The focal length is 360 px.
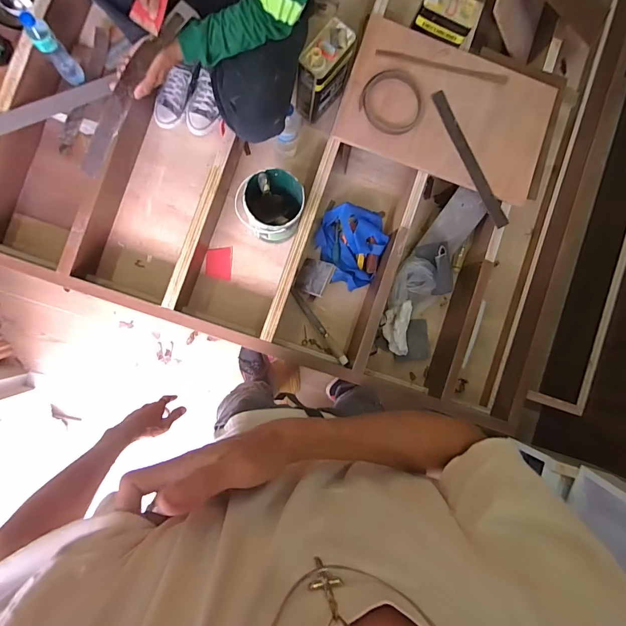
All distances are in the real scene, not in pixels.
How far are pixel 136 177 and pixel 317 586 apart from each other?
50.07 inches

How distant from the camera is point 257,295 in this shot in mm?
1192

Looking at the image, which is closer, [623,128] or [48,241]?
[48,241]

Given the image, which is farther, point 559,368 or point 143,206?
point 559,368

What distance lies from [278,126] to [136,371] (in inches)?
40.18

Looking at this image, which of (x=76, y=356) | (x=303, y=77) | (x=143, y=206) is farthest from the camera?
(x=76, y=356)

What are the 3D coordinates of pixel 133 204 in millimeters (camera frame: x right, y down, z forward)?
(-586, -354, 1165)

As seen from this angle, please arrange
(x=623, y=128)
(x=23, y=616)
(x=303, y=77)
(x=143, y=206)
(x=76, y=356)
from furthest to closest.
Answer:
(x=623, y=128) → (x=76, y=356) → (x=143, y=206) → (x=303, y=77) → (x=23, y=616)

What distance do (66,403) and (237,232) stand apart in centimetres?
93.4

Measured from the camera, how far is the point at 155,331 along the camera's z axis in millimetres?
1370

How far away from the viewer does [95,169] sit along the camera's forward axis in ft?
2.98

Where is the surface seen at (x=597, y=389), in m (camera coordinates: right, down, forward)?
(1.012, 0.274, 1.274)

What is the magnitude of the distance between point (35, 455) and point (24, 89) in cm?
127.4

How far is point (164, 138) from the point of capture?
3.871 feet

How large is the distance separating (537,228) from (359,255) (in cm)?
64.0

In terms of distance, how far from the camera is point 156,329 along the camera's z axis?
137.1cm

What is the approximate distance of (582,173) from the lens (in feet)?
3.86

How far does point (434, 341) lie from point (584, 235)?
2.922ft

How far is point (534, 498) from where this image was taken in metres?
0.29

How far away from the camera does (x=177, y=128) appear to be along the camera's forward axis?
1.18 m

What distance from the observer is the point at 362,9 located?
1231 millimetres

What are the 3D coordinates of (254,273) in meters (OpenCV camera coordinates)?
(-0.198, -0.135, 1.215)
